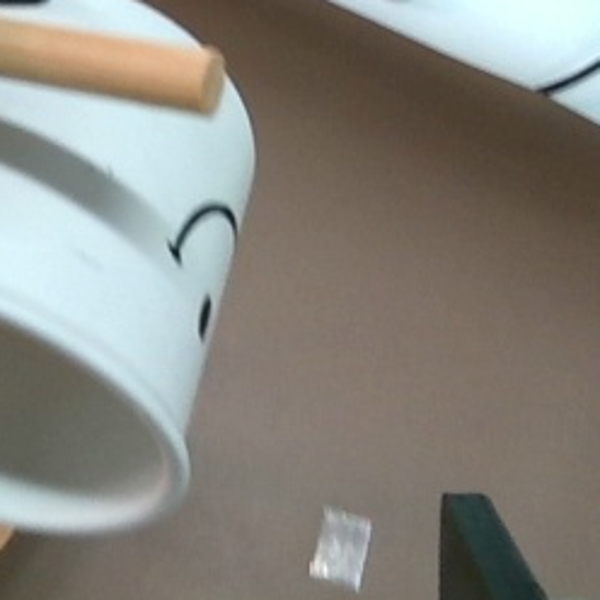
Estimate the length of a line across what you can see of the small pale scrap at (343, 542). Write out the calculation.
Physical span: about 2.9 cm
Edges: (334, 580), (350, 515)
Apparent span = sqrt((350 - 334)^2 + (580 - 515)^2) = 67 px
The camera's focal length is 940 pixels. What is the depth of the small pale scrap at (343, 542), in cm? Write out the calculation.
Depth = focal length * physical span / apparent span = 940 * 2.9 / 67 = 40.7 cm
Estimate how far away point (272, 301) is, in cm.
46.6
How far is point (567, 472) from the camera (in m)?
0.458
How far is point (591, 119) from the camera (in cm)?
54.8
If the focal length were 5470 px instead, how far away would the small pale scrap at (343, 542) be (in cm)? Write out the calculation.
Depth = focal length * physical span / apparent span = 5470 * 2.9 / 67 = 236.8 cm
